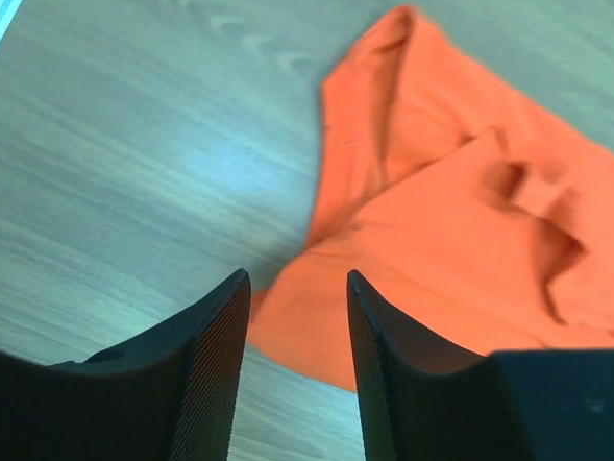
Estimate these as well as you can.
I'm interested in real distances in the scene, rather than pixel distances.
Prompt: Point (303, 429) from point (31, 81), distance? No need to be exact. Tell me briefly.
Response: The estimated distance from point (31, 81) to point (303, 429) is 10 inches.

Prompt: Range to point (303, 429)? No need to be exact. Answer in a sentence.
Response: The estimated depth of point (303, 429) from the camera is 10 inches.

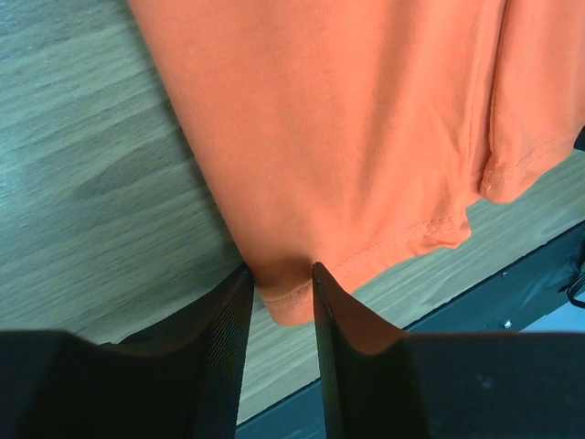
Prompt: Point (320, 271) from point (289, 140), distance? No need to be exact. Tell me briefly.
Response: The estimated distance from point (289, 140) to point (320, 271) is 2 inches.

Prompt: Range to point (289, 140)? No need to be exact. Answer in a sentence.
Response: The estimated depth of point (289, 140) from the camera is 5 inches.

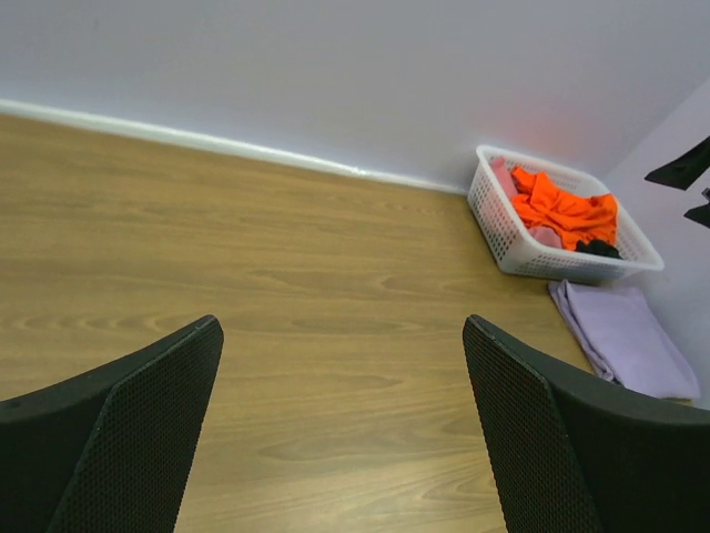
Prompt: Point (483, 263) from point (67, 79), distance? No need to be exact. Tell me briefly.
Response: The estimated distance from point (67, 79) to point (483, 263) is 27 inches.

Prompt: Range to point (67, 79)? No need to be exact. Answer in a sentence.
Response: The estimated depth of point (67, 79) from the camera is 23 inches.

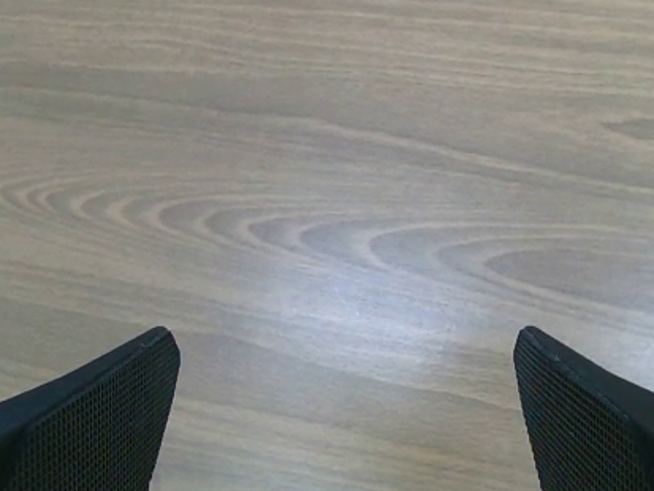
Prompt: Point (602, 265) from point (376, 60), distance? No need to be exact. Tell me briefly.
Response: The estimated distance from point (376, 60) to point (602, 265) is 6 inches.

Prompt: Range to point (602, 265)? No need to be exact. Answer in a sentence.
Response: The estimated depth of point (602, 265) from the camera is 11 inches.

